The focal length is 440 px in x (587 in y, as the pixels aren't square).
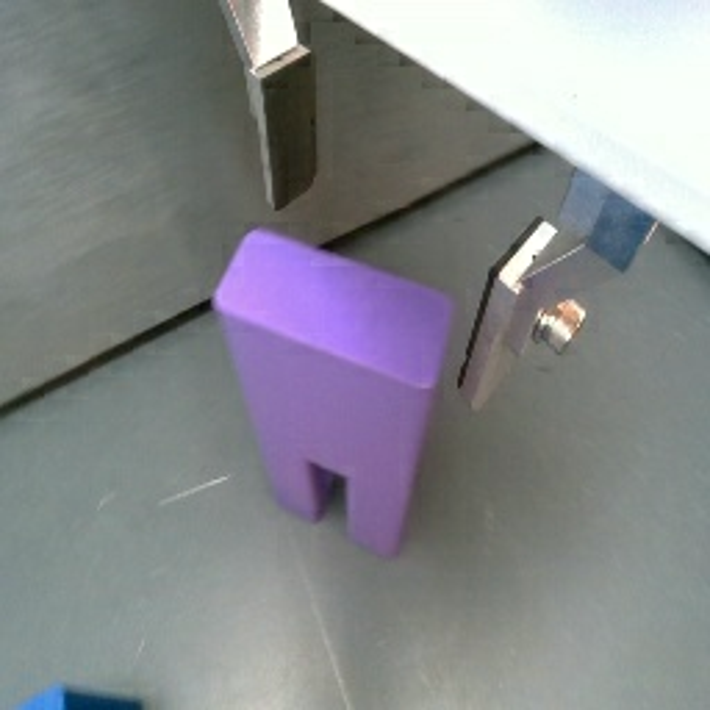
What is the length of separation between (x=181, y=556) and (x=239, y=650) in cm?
3.7

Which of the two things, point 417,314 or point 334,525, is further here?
point 334,525

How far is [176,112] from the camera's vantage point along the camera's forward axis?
199 millimetres

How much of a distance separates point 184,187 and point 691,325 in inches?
10.21

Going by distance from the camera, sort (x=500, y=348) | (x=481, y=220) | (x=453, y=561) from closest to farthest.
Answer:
(x=500, y=348)
(x=453, y=561)
(x=481, y=220)

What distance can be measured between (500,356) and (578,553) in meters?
0.09

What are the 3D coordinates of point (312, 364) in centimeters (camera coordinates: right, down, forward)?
(-0.8, 0.1, 10.1)

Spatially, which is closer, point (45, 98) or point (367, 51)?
point (45, 98)

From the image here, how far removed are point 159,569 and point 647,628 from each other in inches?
7.40

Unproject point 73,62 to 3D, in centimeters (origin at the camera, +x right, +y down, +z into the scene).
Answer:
(-11.8, -9.6, 18.5)

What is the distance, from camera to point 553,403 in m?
0.20

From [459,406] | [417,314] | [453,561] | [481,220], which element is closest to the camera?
[417,314]

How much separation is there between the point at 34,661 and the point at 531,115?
20.4cm

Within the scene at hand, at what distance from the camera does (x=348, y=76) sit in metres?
0.22

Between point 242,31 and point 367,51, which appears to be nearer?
point 242,31

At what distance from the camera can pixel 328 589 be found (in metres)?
0.17

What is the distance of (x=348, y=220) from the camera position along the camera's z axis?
239 mm

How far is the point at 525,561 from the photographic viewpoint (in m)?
0.17

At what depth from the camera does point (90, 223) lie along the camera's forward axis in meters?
0.20

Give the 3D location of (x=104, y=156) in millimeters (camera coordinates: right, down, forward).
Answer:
(-110, -68, 195)

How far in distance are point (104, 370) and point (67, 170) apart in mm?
71

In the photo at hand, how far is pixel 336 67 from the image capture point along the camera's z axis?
0.708 ft

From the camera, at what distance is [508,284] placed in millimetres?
108
